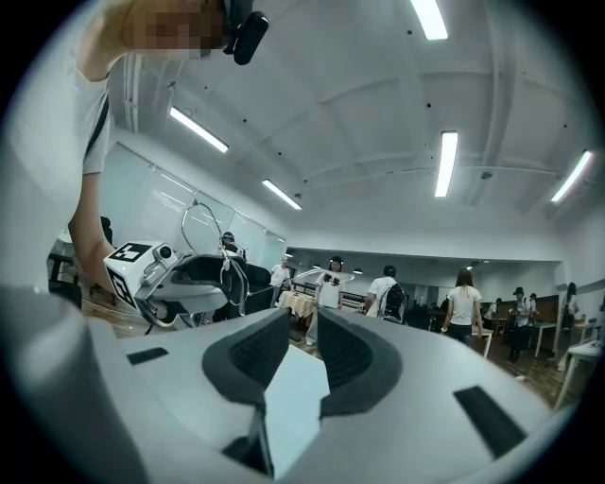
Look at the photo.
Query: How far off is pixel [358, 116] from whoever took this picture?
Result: 1.889 m
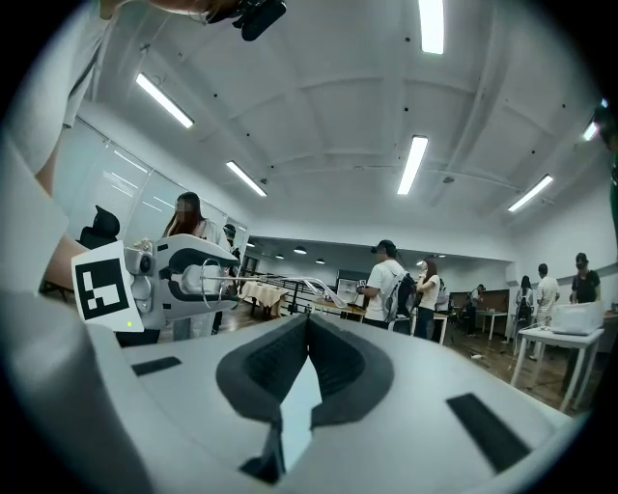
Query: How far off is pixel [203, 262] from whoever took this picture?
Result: 0.179 m
